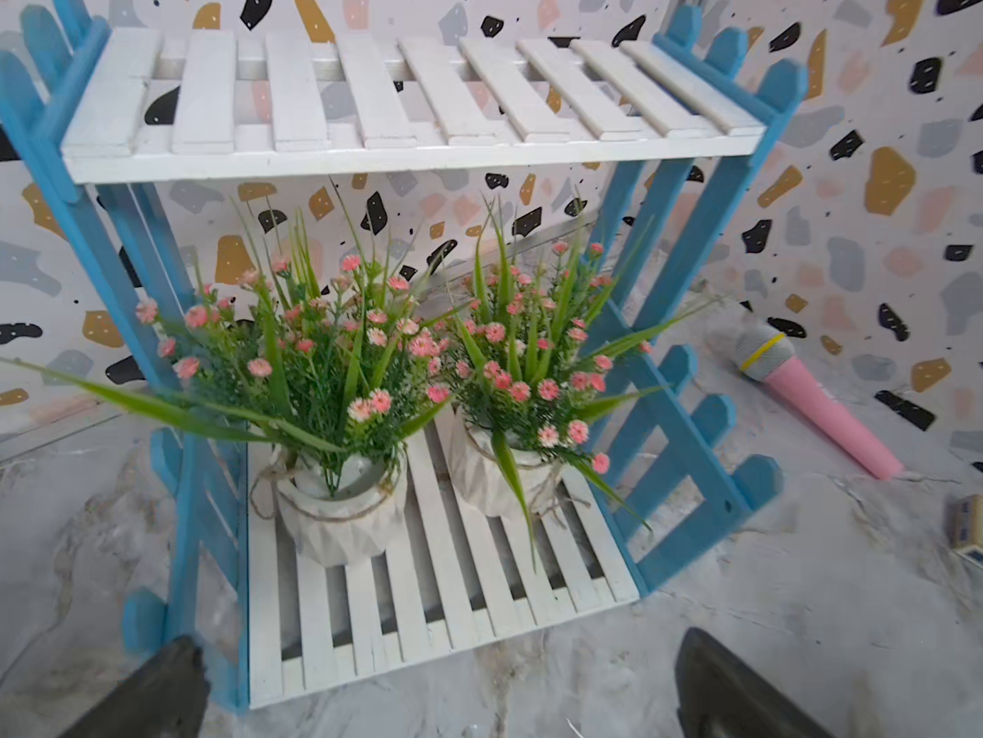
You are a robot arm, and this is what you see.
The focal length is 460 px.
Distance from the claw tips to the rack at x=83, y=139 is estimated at 17.7 centimeters.
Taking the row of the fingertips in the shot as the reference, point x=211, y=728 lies below it.
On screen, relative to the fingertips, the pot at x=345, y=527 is higher.
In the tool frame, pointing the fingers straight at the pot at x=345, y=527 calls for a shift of 5.8 centimeters left and 11.0 centimeters down.
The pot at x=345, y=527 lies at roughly 28.5 centimeters from the camera.
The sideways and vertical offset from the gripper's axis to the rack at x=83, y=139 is 11.3 centimeters left and 8.9 centimeters up.
